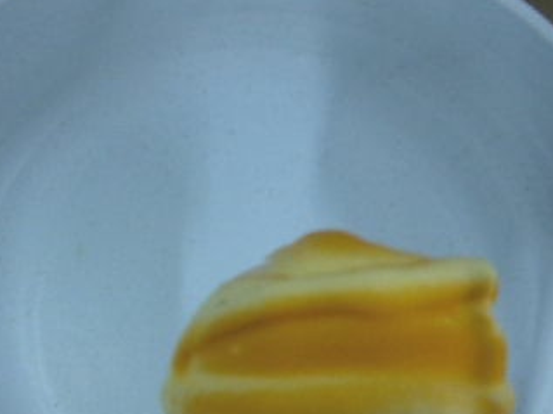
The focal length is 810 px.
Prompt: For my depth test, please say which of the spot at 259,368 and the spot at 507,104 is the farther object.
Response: The spot at 507,104.

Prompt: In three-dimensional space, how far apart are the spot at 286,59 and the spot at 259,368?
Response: 0.090 m.

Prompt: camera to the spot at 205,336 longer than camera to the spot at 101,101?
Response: Nope.

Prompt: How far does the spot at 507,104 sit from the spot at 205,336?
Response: 0.099 m.

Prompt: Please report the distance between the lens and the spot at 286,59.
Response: 0.194 m.

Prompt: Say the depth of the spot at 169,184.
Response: 0.201 m.

